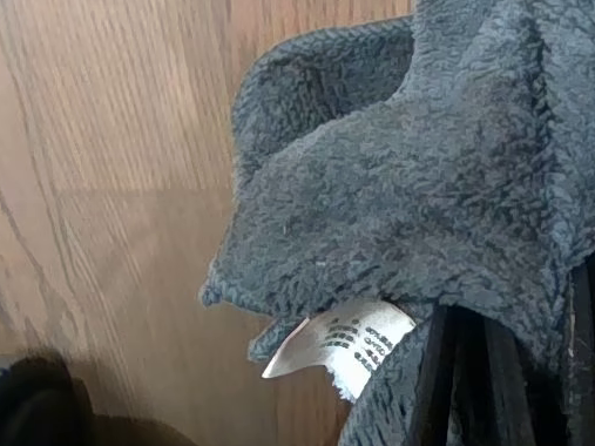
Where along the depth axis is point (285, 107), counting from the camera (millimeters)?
164

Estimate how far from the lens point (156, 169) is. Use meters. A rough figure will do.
0.53

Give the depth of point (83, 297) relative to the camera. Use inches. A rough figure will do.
23

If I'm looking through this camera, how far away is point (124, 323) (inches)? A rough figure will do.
23

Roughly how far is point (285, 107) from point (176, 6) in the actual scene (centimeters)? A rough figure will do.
35

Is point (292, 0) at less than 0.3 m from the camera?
no

